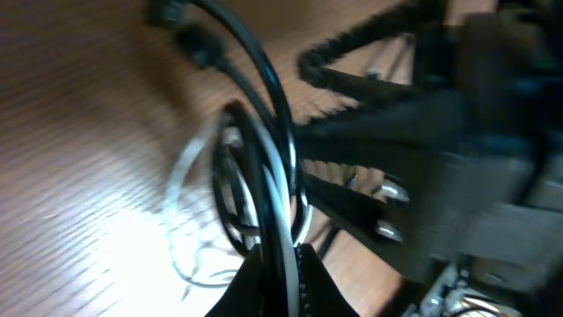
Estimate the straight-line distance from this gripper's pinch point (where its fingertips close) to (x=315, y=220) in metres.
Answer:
0.146

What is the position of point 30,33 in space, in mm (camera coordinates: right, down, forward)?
(-113, -56, 126)

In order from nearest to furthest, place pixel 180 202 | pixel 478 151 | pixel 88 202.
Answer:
pixel 478 151, pixel 88 202, pixel 180 202

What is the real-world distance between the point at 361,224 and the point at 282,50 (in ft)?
0.469

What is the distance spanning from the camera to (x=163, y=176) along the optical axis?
166mm

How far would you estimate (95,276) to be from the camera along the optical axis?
0.154m

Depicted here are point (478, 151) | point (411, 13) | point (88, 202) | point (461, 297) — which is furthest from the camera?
point (461, 297)

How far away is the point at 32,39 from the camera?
0.127 metres

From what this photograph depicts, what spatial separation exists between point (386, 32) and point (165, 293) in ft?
0.631

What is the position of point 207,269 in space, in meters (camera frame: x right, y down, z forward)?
(-0.051, 0.074, 0.190)

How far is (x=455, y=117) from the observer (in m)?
0.060

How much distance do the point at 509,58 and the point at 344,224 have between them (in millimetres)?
67

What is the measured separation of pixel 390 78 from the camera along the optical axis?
10.44 inches

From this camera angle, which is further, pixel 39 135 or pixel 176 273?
pixel 176 273

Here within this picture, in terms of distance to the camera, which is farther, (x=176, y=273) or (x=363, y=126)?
(x=176, y=273)

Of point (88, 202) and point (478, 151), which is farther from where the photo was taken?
point (88, 202)

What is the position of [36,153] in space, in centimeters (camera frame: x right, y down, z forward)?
(-11.6, -0.2, 13.3)

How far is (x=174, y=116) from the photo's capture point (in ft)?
0.541

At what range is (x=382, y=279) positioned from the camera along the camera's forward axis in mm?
304

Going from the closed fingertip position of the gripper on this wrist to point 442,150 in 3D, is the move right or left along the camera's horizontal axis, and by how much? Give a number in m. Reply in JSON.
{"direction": "right", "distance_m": 0.033}

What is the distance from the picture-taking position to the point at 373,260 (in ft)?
0.951

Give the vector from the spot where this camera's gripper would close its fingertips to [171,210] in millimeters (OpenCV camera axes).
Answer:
(-66, -3, 76)

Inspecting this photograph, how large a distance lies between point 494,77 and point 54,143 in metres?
0.174

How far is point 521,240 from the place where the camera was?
63 mm

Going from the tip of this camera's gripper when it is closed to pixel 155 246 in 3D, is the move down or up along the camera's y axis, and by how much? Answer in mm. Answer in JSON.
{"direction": "down", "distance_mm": 19}

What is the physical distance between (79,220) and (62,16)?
0.325ft
